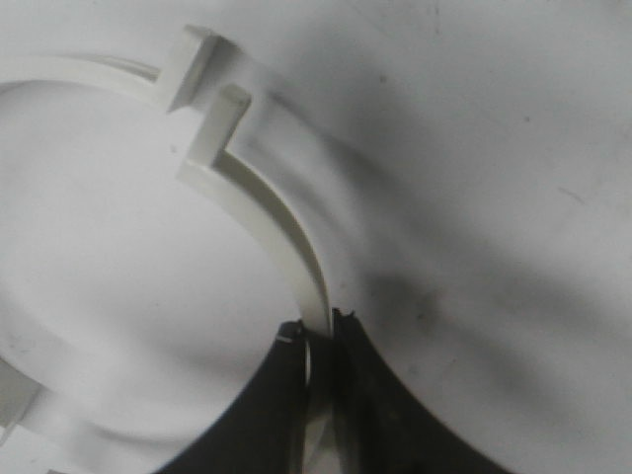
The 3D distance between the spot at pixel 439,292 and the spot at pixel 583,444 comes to 8 cm.
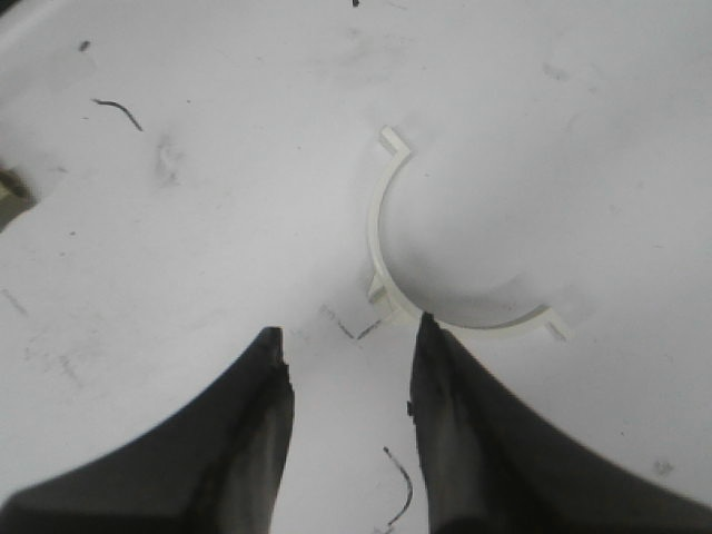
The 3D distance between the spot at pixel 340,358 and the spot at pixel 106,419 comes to 14 cm.
